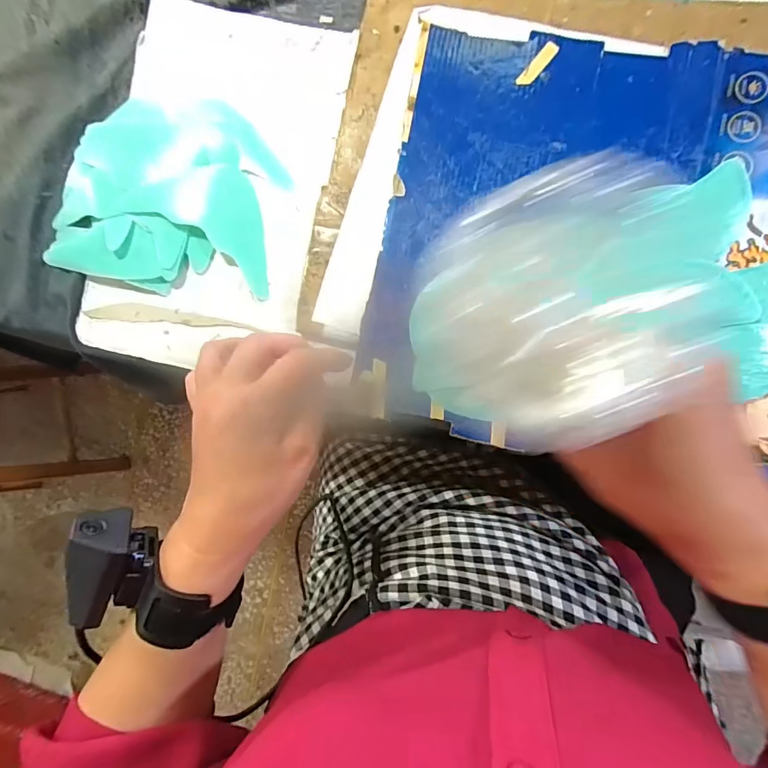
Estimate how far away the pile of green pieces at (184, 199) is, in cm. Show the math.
Edge pixels: (64, 188), (293, 188)
Actual size: about 18.9 cm
Size in the image = 293 - 64 = 229 px
Focal length: about 430 px
Depth = focal length * actual size / size in the image = 430 * 18.9 / 229 = 35.5 cm
